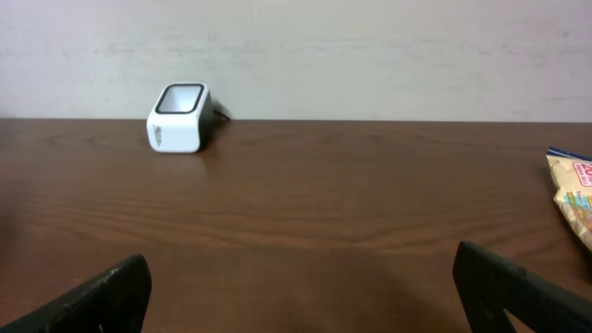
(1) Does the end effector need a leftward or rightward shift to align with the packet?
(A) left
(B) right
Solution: B
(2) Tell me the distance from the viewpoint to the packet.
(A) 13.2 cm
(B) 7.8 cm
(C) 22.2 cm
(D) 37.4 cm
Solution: D
